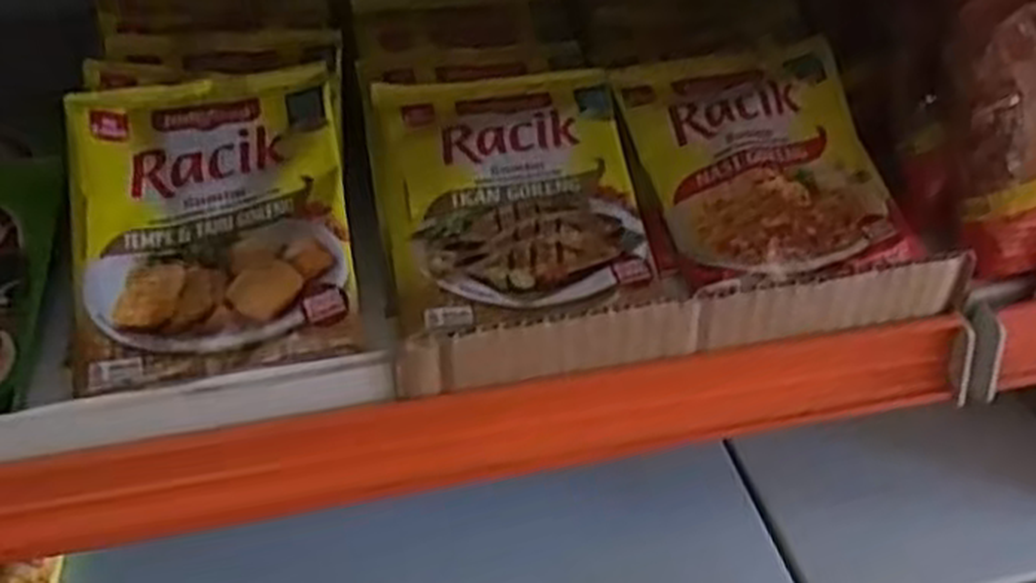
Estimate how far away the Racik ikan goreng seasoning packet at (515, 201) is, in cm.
39.8
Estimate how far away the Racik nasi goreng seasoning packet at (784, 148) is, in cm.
41.2
